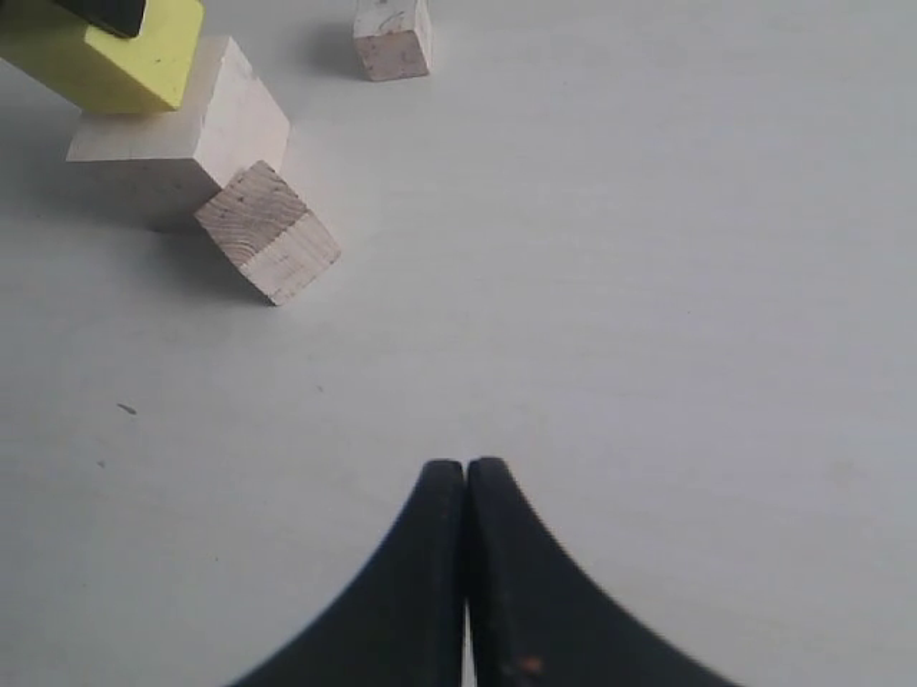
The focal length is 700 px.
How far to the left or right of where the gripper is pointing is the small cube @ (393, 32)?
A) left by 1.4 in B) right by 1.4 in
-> A
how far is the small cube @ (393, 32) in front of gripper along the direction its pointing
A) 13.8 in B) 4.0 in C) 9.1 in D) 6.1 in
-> A
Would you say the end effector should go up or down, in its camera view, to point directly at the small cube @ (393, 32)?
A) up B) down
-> A
